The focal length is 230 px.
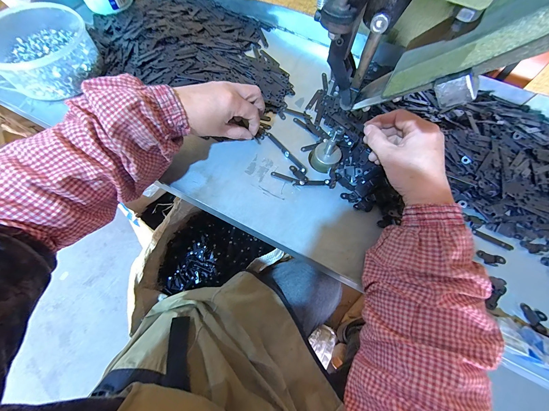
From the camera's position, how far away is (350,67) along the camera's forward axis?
0.788 feet

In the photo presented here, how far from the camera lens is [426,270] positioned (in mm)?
224

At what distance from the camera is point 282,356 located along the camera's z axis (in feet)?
1.46

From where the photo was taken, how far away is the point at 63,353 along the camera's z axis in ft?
3.10

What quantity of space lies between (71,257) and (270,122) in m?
1.22

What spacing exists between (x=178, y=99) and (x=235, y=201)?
0.14 metres

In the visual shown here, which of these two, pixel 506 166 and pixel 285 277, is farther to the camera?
pixel 285 277

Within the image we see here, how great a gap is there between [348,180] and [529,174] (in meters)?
0.26

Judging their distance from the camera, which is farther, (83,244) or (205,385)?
(83,244)

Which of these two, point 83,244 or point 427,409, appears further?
point 83,244

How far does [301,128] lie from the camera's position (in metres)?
0.39

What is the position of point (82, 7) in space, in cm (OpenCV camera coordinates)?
(-39.5, -40.6, 48.2)

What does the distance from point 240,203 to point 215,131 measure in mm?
104

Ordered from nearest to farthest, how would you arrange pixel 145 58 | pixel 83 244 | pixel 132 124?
pixel 132 124 → pixel 145 58 → pixel 83 244

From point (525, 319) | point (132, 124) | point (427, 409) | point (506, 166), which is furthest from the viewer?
point (506, 166)

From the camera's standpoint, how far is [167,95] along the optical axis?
276 mm

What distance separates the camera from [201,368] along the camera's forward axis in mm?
367

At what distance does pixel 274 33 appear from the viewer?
0.47 meters

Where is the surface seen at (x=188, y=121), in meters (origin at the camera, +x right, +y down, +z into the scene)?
(-0.106, -0.104, 0.291)

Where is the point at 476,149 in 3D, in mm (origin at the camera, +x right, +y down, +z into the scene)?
(304, -84, 353)

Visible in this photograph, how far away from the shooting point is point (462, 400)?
0.20 m

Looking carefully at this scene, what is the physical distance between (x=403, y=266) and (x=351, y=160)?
18.4 centimetres

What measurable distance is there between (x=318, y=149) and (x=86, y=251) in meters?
1.25
